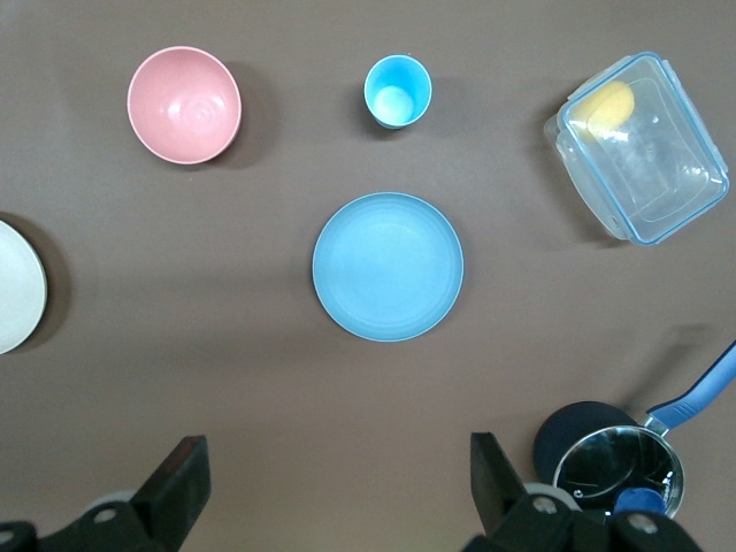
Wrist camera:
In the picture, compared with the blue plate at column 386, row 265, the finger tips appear lower.
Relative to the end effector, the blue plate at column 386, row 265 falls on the right.
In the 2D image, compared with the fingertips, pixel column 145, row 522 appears lower.
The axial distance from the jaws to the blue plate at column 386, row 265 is 44 cm.
